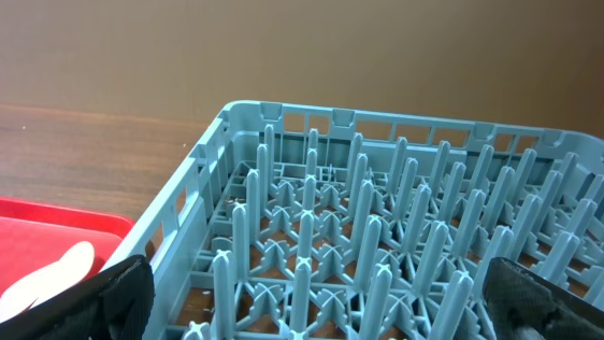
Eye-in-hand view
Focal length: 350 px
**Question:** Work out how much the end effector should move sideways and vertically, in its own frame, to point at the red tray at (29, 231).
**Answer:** In the gripper frame, pointing the fingers straight at the red tray at (29, 231) calls for a shift of 0.289m to the left and 0.149m down.

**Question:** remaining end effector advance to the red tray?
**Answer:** That'd be 0.202m.

